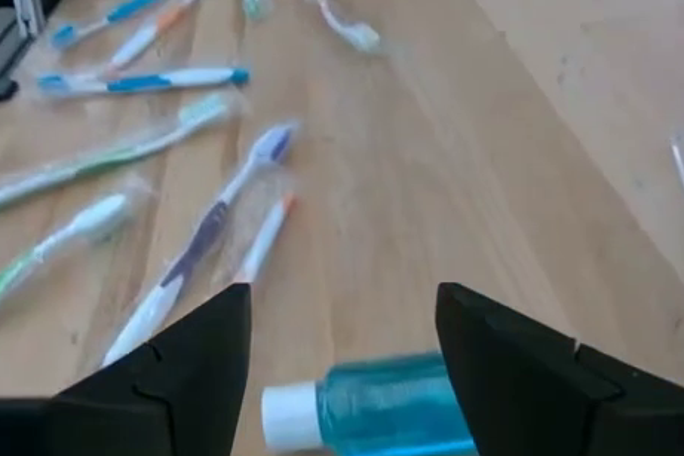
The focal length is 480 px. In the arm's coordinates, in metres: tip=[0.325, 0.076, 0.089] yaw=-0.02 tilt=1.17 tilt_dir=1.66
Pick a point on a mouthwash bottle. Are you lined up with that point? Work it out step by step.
Mouthwash bottle: pixel (376, 412)
Going straight down, the gripper lands at: (381, 430)
Error right in the picture ≈ 0.000 m
Error up in the picture ≈ 0.005 m
Picture right, in the arm's axes = (cos(yaw), sin(yaw)) = (cos(-0.02), sin(-0.02)) = (1.000, -0.020)
Picture up, in the arm's axes = (-sin(yaw), cos(yaw)) = (0.020, 1.000)
Move = error right × picture right + error up × picture up = 0.000 × (1.000, -0.020) + 0.005 × (0.020, 1.000) = (0.000, 0.005) m
Target = tip + move = (0.325, 0.076) + (0.000, 0.005) = (0.325, 0.081) m
Distance to move = √(0.000² + 0.005²) = 0.005 m
Lined up (within 0.02 m)? 0.005 < 0.02, so yes
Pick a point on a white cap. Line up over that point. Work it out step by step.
White cap: pixel (290, 410)
Going straight down, the gripper lands at: (381, 430)
Error right in the picture ≈ -0.030 m
Error up in the picture ≈ 0.007 m
Picture right, in the arm's axes = (cos(yaw), sin(yaw)) = (cos(-0.02), sin(-0.02)) = (1.000, -0.020)
Picture up, in the arm's axes = (-sin(yaw), cos(yaw)) = (0.020, 1.000)
Move = error right × picture right + error up × picture up = -0.030 × (1.000, -0.020) + 0.007 × (0.020, 1.000) = (-0.030, 0.008) m
Target = tip + move = (0.325, 0.076) + (-0.030, 0.008) = (0.295, 0.084) m
Distance to move = √((-0.030)² + 0.008²) = 0.031 m
Lined up already (within 0.02 m)? 0.031 ≥ 0.02, so no
